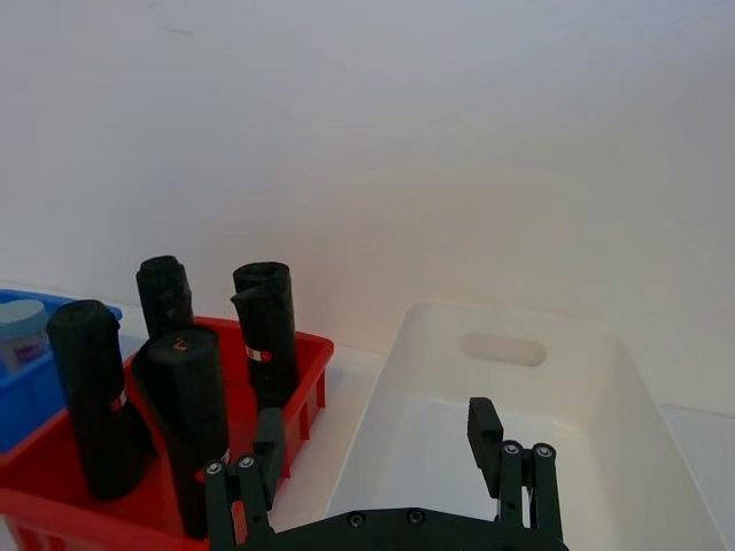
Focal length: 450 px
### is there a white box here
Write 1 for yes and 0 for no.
1

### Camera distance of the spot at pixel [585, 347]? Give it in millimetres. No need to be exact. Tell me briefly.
415 mm.

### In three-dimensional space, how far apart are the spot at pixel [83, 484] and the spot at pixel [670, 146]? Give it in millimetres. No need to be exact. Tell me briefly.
Approximately 565 mm.

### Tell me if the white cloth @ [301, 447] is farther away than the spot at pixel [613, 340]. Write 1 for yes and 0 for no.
I don't see any white cloth in this image.

